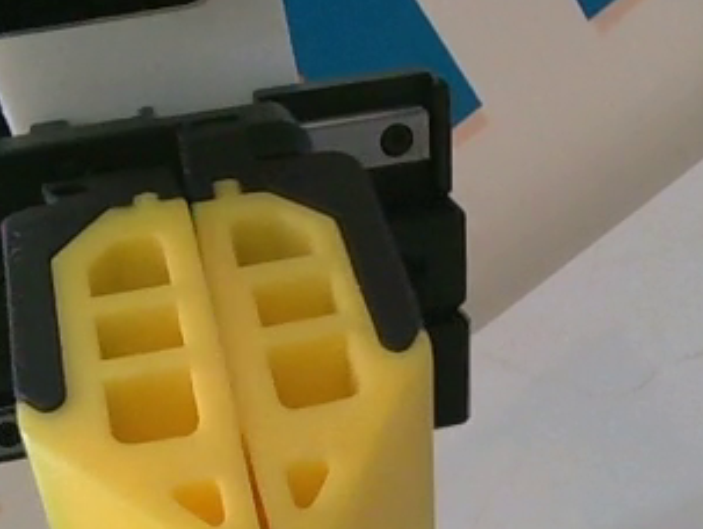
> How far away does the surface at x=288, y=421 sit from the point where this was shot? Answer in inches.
around 4.1 in
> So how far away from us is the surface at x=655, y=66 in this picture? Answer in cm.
around 81.2 cm
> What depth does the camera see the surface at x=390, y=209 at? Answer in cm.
around 17.1 cm
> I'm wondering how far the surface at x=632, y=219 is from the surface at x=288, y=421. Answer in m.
around 0.695 m
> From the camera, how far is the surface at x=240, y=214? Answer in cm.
around 12.8 cm
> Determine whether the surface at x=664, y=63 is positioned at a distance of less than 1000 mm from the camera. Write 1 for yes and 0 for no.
1
